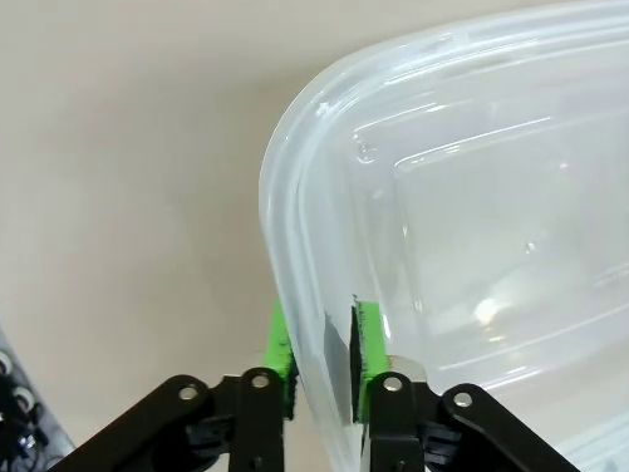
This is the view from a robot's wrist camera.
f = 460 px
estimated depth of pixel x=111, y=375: 23 cm
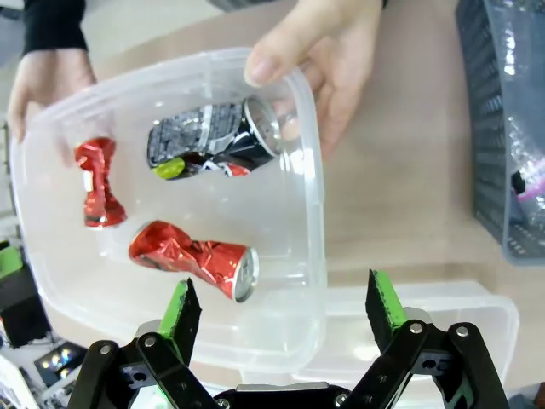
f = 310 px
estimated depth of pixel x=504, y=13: 25 cm
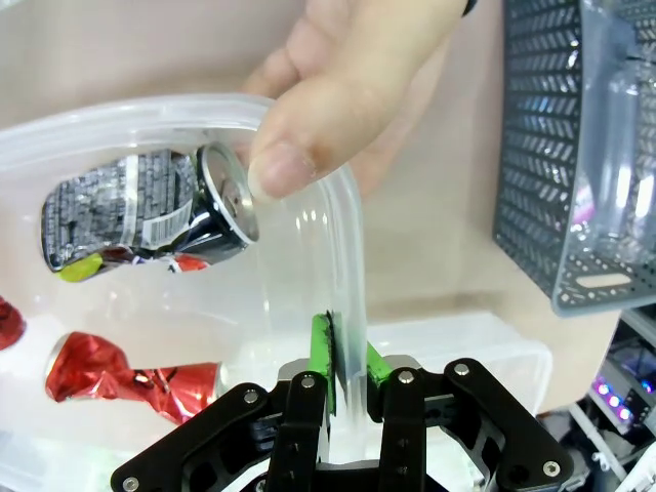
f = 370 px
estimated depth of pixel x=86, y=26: 24 cm
